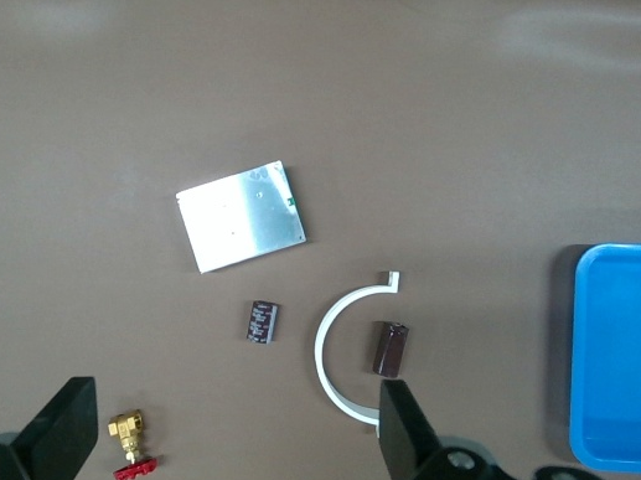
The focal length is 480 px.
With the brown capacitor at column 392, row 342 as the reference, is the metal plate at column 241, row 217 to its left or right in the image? left
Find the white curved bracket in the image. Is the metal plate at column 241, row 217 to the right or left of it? left
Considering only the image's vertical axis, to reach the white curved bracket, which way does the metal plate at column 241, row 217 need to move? down
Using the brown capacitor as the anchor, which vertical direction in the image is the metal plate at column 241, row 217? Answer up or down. up
